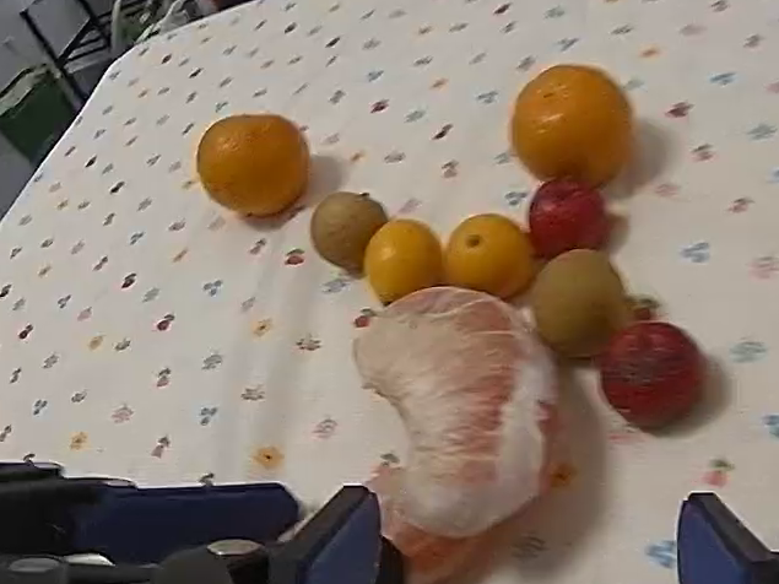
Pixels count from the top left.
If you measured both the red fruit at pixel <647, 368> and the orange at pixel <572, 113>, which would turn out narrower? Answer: The red fruit
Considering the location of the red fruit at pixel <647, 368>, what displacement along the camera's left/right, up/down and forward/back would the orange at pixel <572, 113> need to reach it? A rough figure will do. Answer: Right by 15 millimetres, down by 72 millimetres and back by 57 millimetres
